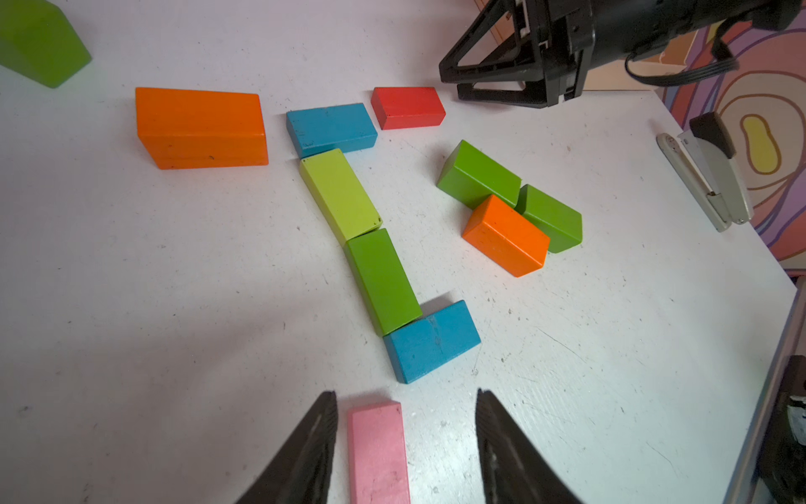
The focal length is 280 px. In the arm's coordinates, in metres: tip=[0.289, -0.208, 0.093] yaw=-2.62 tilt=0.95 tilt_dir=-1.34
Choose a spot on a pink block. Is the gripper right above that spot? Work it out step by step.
Pink block: pixel (379, 471)
Going straight down, the gripper lands at: (352, 396)
Gap right in the image ≈ 0.013 m
Gap up in the image ≈ -0.032 m
Image right, in the arm's axes = (cos(yaw), sin(yaw)) = (cos(-2.62), sin(-2.62)) = (-0.867, -0.498)
Image up, in the arm's axes = (-sin(yaw), cos(yaw)) = (0.498, -0.867)
Move = gap right × image right + gap up × image up = 0.013 × (-0.867, -0.498) + (-0.032) × (0.498, -0.867) = (-0.027, 0.021) m
Goal = tip + move = (0.289, -0.208) + (-0.027, 0.021) = (0.262, -0.187) m
Distance to move = √((-0.027)² + 0.021²) = 0.034 m
Lined up (within 0.02 m)? 0.034 ≥ 0.02, so no
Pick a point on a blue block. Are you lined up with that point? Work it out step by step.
Blue block: pixel (443, 334)
Going straight down, the gripper lands at: (352, 396)
Gap right in the image ≈ 0.053 m
Gap up in the image ≈ 0.033 m
Image right, in the arm's axes = (cos(yaw), sin(yaw)) = (cos(-2.62), sin(-2.62)) = (-0.867, -0.498)
Image up, in the arm's axes = (-sin(yaw), cos(yaw)) = (0.498, -0.867)
Move = gap right × image right + gap up × image up = 0.053 × (-0.867, -0.498) + 0.033 × (0.498, -0.867) = (-0.030, -0.055) m
Goal = tip + move = (0.289, -0.208) + (-0.030, -0.055) = (0.259, -0.263) m
Distance to move = √((-0.030)² + (-0.055)²) = 0.063 m
Lined up (within 0.02 m)? 0.063 ≥ 0.02, so no
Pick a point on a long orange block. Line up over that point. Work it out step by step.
Long orange block: pixel (197, 128)
Going straight down, the gripper lands at: (352, 396)
Gap right in the image ≈ -0.101 m
Gap up in the image ≈ 0.126 m
Image right, in the arm's axes = (cos(yaw), sin(yaw)) = (cos(-2.62), sin(-2.62)) = (-0.867, -0.498)
Image up, in the arm's axes = (-sin(yaw), cos(yaw)) = (0.498, -0.867)
Move = gap right × image right + gap up × image up = -0.101 × (-0.867, -0.498) + 0.126 × (0.498, -0.867) = (0.150, -0.059) m
Goal = tip + move = (0.289, -0.208) + (0.150, -0.059) = (0.439, -0.267) m
Distance to move = √(0.150² + (-0.059)²) = 0.161 m
Lined up before moving (within 0.02 m)? 0.161 ≥ 0.02, so no
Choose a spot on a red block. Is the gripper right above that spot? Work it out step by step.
Red block: pixel (407, 107)
Going straight down, the gripper lands at: (352, 396)
Gap right in the image ≈ 0.027 m
Gap up in the image ≈ 0.203 m
Image right, in the arm's axes = (cos(yaw), sin(yaw)) = (cos(-2.62), sin(-2.62)) = (-0.867, -0.498)
Image up, in the arm's axes = (-sin(yaw), cos(yaw)) = (0.498, -0.867)
Move = gap right × image right + gap up × image up = 0.027 × (-0.867, -0.498) + 0.203 × (0.498, -0.867) = (0.078, -0.189) m
Goal = tip + move = (0.289, -0.208) + (0.078, -0.189) = (0.367, -0.397) m
Distance to move = √(0.078² + (-0.189)²) = 0.204 m
Lined up (within 0.02 m)? 0.204 ≥ 0.02, so no
